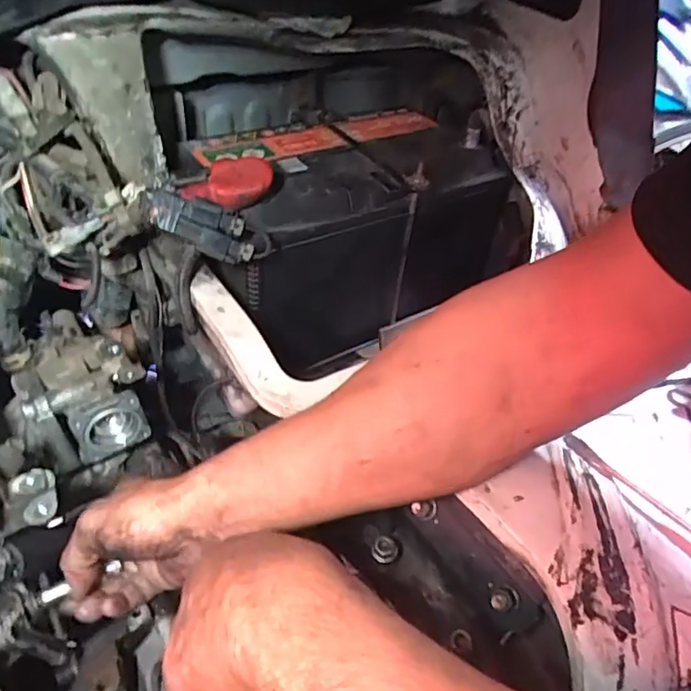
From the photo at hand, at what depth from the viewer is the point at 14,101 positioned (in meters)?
0.421

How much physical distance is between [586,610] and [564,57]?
1.640ft

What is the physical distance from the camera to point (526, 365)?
0.897ft

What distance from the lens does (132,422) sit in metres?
0.480

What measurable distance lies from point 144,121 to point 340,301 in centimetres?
23.3

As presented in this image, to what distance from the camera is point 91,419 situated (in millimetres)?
450

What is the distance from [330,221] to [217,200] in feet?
0.328

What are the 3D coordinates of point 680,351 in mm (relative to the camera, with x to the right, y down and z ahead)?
(153, 3, 251)

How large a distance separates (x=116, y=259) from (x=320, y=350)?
0.214 m

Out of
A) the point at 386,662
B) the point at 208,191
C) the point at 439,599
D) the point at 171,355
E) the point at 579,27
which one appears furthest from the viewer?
the point at 171,355

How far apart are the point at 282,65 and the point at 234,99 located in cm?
10.8

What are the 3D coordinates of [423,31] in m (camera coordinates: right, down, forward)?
(0.078, -0.315, 0.551)

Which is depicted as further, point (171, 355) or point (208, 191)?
point (171, 355)

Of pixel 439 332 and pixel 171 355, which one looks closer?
pixel 439 332

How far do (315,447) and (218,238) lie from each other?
0.585 feet

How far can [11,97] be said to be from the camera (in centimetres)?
41.7

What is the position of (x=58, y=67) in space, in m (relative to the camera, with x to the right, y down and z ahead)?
(-0.206, -0.200, 0.395)

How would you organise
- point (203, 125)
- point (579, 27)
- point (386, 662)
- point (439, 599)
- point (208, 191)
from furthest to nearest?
point (203, 125), point (579, 27), point (208, 191), point (439, 599), point (386, 662)

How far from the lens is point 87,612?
0.363 meters

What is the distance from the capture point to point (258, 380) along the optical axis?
384mm

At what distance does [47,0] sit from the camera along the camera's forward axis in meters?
0.381

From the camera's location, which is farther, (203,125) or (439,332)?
(203,125)

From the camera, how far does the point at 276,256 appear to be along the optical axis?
45.6 centimetres
